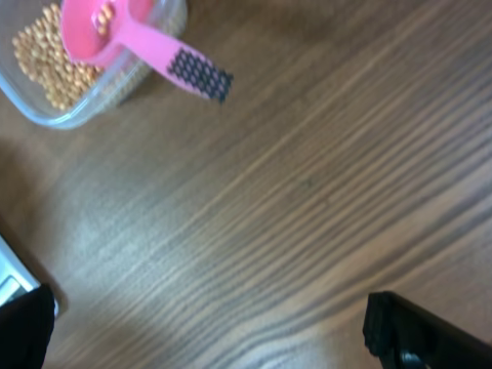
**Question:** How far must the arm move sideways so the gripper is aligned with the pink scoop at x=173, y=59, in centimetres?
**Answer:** Laterally, the pink scoop at x=173, y=59 lies away from the gripper tips by 2.5 cm left.

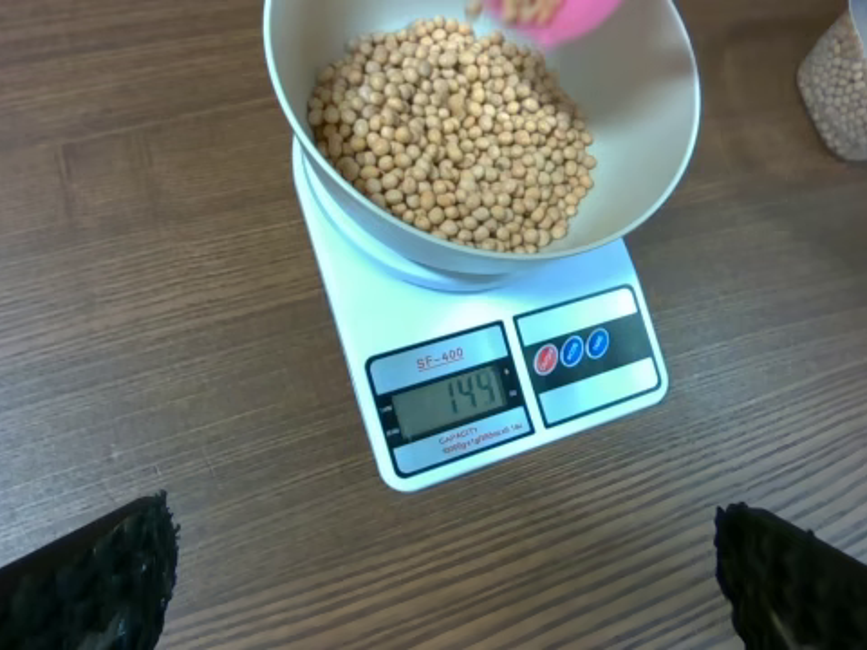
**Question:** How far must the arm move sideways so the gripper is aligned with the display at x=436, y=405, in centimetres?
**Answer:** Laterally, the display at x=436, y=405 lies away from the gripper tips by 1.0 cm left.

